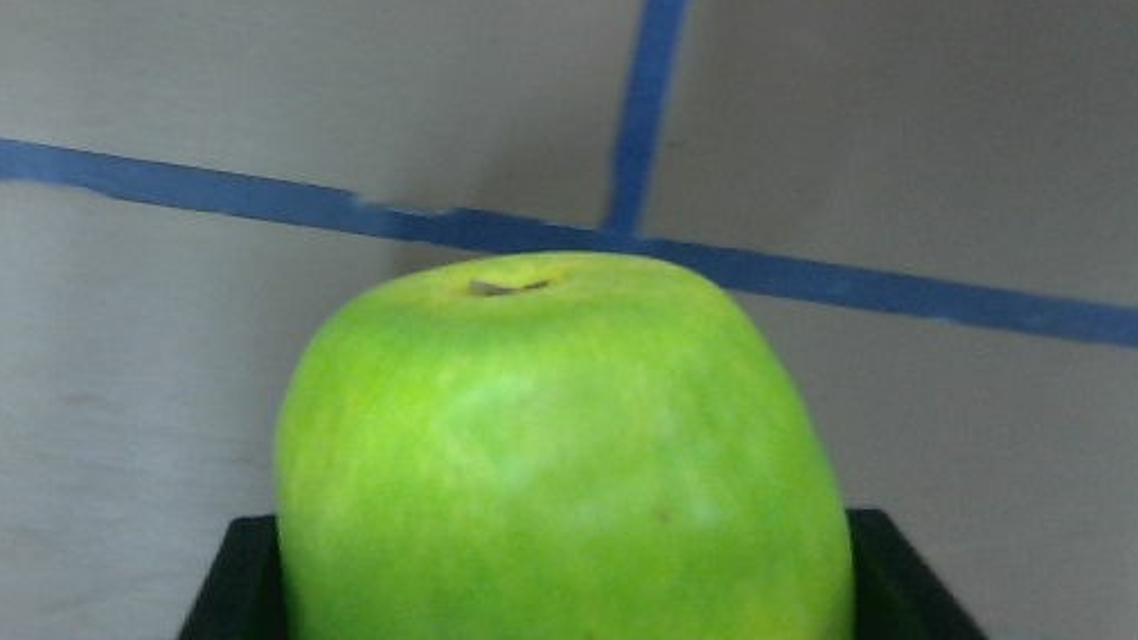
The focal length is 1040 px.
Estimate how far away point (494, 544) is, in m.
0.133
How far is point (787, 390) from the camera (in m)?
0.167
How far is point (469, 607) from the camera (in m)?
0.132
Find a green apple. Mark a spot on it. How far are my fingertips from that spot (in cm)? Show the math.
Where the fingertips would meet: at (553, 550), depth ≈ 16.0 cm
Green apple: at (559, 499), depth ≈ 13.4 cm
Forward = object depth - fingertip depth = 13.4 - 16.0 = -2.6 cm
Right of the fingertips ≈ -0.1 cm
Down from the fingertips ≈ -1.6 cm
Straight-line distance = √(forward² + right² + down²) = √((-2.6)² + (-0.1)² + (-1.6)²) = 3.1 cm
